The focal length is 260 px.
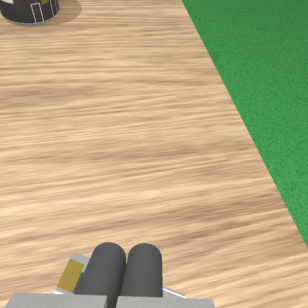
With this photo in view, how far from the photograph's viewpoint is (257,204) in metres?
0.224

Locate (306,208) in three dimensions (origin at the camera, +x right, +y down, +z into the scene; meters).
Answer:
(0.686, 0.249, 1.170)

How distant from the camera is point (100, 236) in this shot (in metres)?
0.193

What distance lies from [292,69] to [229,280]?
1889 mm

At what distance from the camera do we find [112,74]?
0.291m

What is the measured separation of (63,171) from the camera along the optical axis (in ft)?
0.715

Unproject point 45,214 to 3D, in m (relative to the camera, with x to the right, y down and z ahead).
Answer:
(-0.085, 0.047, 0.197)

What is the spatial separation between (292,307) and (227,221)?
71 millimetres

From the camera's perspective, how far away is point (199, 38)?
0.349 meters

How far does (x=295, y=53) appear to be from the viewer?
1.836m

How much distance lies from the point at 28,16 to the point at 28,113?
0.146 meters

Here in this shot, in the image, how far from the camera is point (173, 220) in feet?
0.679

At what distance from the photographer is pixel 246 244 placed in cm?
20.4

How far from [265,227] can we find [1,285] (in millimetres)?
201

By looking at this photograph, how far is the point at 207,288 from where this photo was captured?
0.183 metres

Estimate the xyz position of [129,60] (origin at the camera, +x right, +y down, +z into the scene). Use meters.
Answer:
(-0.030, -0.113, 0.308)

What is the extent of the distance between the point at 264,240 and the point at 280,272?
0.024m
